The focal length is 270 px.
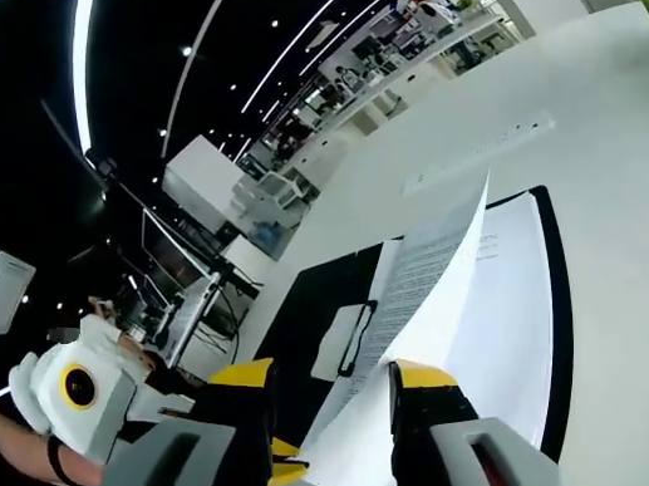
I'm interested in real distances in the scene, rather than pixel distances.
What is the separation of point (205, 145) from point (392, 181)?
4999mm

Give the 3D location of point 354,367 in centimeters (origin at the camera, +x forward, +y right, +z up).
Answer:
(25.5, 3.1, -13.0)

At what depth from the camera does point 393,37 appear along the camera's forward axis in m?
3.628

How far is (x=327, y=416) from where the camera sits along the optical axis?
23.1 cm

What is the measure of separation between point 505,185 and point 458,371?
0.229 meters

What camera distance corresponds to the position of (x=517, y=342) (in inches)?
5.66

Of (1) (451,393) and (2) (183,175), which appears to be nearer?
(1) (451,393)

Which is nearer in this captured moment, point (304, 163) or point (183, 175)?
point (304, 163)

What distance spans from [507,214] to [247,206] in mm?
4166

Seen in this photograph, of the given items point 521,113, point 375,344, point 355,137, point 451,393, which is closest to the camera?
point 451,393

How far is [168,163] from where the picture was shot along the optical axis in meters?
4.003

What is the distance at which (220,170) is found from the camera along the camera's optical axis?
4491 mm

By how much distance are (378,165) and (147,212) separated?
23.89 inches

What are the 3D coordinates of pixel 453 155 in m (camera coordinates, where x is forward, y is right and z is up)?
(0.408, 0.226, 0.155)

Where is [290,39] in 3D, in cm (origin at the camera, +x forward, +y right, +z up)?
(394.1, -65.7, 388.4)

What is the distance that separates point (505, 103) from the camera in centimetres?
37.1

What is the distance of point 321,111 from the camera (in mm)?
4820

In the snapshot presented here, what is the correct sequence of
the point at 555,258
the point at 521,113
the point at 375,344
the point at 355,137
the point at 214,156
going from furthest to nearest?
the point at 214,156 > the point at 355,137 > the point at 521,113 > the point at 375,344 > the point at 555,258

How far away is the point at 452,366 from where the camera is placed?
0.173 m

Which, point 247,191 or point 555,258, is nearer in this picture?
point 555,258

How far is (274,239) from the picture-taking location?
13.684 feet

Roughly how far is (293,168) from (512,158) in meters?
3.187

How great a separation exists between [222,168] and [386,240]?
15.666 ft
